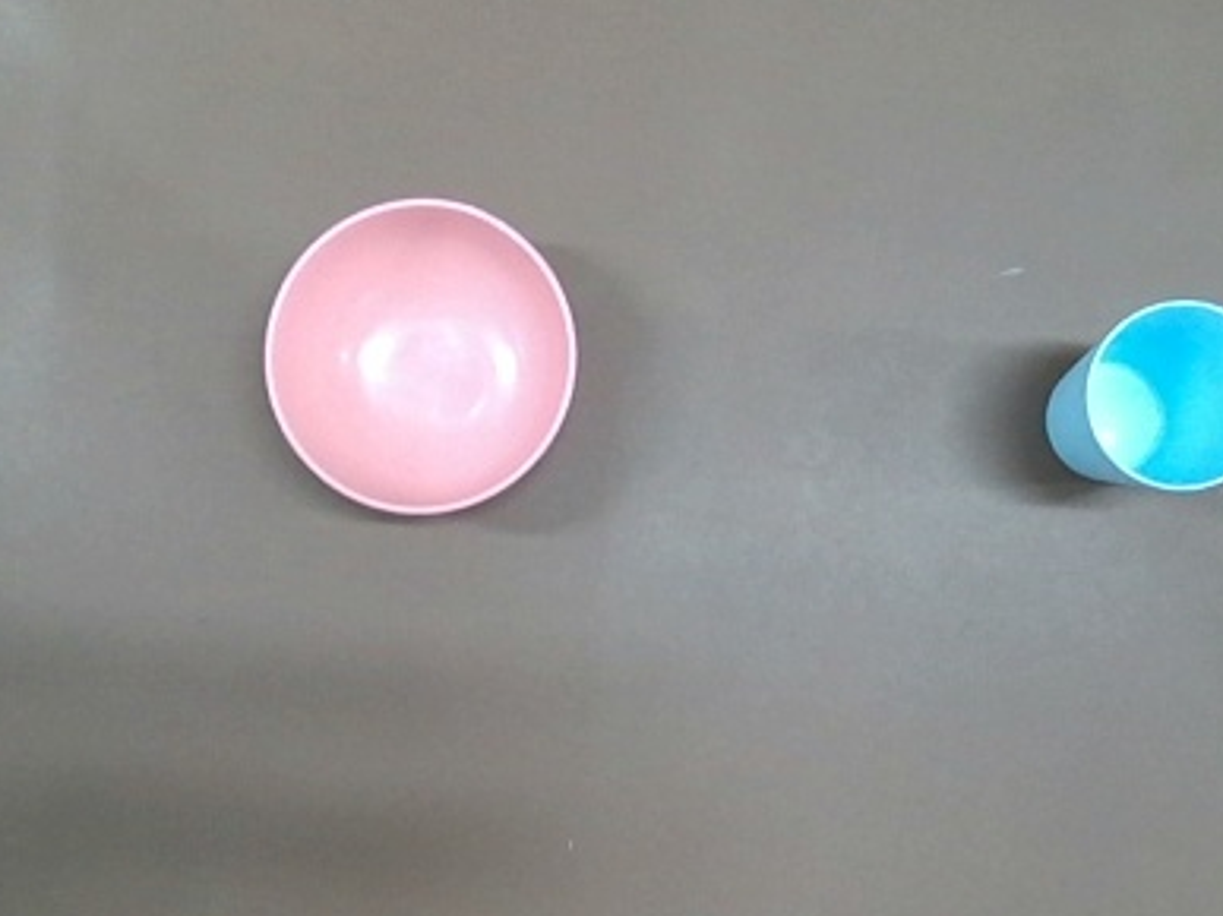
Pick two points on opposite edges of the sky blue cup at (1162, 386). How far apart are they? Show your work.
Real size ≈ 8.1 cm
Edges: (1162, 304), (1162, 488)
Size in the image = 488 - 304 = 184 px
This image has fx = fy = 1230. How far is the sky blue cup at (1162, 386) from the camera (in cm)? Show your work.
Depth = focal length × real size / size in the image = 1230 × 8.1 / 184 = 54.1 cm
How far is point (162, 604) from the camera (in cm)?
57.9
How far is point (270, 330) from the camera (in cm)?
52.1
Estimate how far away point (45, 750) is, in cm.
58.3
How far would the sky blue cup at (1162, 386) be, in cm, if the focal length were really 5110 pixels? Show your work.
Depth = focal length × real size / size in the image = 5110 × 8.1 / 184 = 225.0 cm
